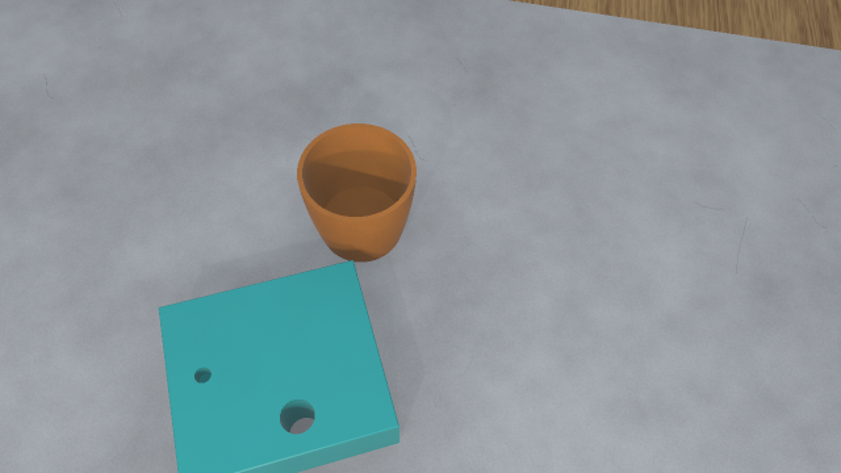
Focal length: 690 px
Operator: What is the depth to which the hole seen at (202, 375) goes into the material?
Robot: 0.7 cm
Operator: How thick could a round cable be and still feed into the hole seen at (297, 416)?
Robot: 1.4 cm
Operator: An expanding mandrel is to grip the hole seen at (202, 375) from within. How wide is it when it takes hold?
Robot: 0.7 cm
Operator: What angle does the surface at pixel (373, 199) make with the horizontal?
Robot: 0°
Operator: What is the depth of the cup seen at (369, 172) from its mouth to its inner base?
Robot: 4.2 cm
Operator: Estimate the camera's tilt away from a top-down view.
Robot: 30°
